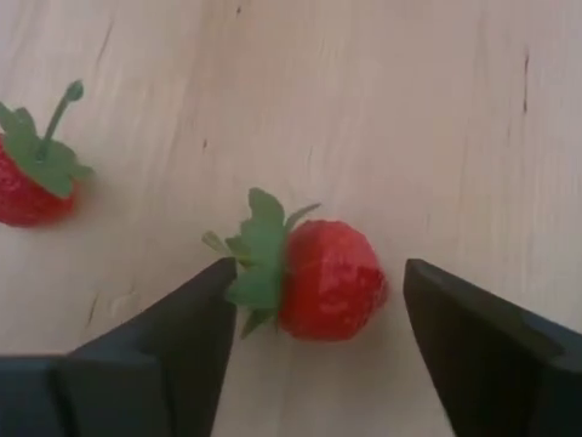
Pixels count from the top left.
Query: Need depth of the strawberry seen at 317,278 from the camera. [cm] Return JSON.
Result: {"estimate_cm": 9.6}
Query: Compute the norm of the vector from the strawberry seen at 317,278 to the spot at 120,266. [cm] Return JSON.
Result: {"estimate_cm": 5.7}
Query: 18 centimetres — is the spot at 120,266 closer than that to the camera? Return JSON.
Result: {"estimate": true}
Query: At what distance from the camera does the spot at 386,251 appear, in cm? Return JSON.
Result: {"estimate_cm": 12.5}
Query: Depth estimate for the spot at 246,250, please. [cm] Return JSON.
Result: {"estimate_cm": 10.1}
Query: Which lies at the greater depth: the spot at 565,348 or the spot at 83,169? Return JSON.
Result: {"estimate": "spot at 83,169"}
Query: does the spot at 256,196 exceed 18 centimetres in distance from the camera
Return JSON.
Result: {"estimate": false}
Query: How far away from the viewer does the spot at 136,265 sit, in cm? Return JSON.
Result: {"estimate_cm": 11.2}
